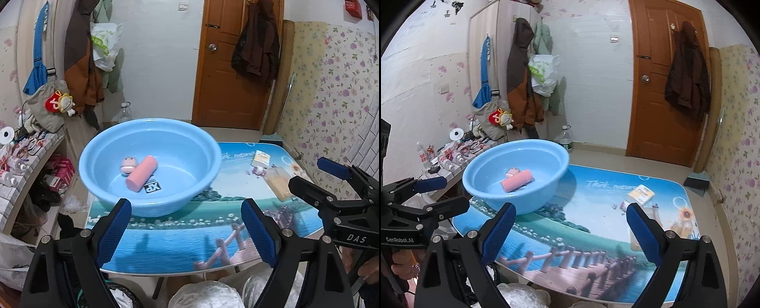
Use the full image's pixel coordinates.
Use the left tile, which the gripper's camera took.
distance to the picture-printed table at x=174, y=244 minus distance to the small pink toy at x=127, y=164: -0.103 meters
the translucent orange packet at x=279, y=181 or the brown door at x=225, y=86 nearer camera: the translucent orange packet
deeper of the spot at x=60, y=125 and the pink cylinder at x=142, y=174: the spot at x=60, y=125
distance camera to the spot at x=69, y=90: 0.678 meters
